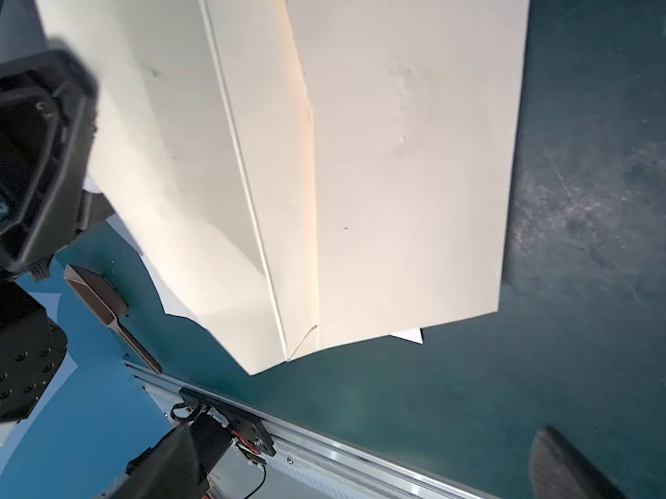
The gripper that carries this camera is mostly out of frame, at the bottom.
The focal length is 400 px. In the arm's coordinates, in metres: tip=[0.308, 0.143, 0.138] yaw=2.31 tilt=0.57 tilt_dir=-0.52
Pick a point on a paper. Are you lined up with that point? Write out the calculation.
Paper: pixel (340, 112)
Where the gripper would land: (505, 196)
Gap right in the picture ≈ -0.089 m
Gap up in the picture ≈ 0.020 m
Picture right, in the arm's axes = (cos(yaw), sin(yaw)) = (cos(2.31), sin(2.31)) = (-0.674, 0.739)
Picture up, in the arm's axes = (-sin(yaw), cos(yaw)) = (-0.739, -0.674)
Move = gap right × picture right + gap up × picture up = -0.089 × (-0.674, 0.739) + 0.020 × (-0.739, -0.674) = (0.045, -0.079) m
Goal = tip + move = (0.308, 0.143) + (0.045, -0.079) = (0.353, 0.064) m
Distance to move = √(0.045² + (-0.079)²) = 0.091 m
Lined up (within 0.02 m)? 0.091 ≥ 0.02, so no
